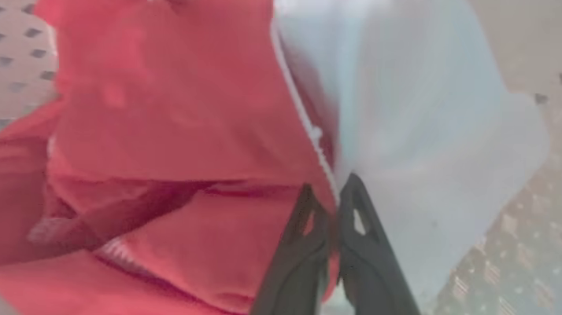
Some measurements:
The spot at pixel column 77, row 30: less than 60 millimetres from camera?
No.

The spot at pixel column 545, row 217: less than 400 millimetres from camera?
Yes.

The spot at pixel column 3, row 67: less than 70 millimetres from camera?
No.

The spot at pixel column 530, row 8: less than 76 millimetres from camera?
No.

